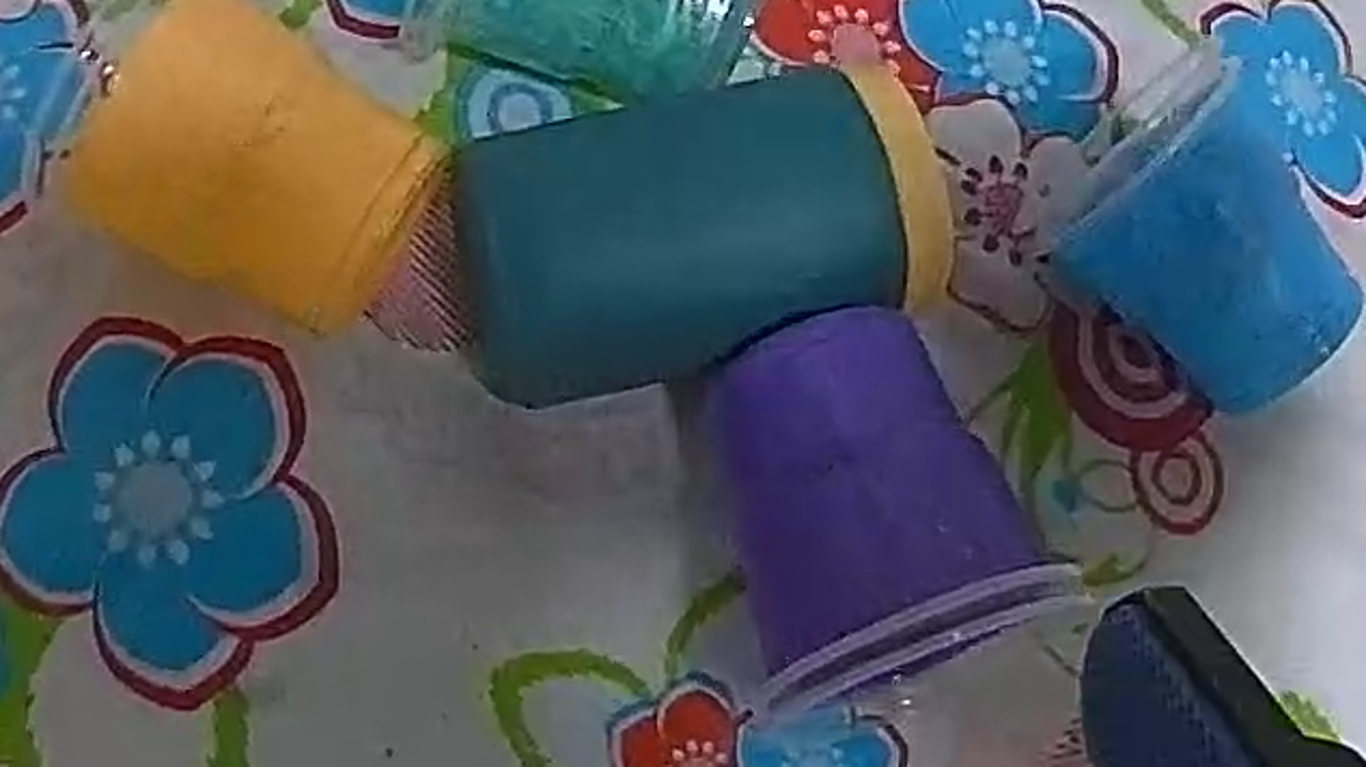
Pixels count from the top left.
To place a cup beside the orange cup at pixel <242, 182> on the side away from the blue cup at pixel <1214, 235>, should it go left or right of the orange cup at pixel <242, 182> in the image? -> left
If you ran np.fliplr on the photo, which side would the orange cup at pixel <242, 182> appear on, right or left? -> right
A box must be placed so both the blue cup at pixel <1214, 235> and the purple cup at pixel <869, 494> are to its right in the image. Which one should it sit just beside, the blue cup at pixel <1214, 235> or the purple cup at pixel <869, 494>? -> the purple cup
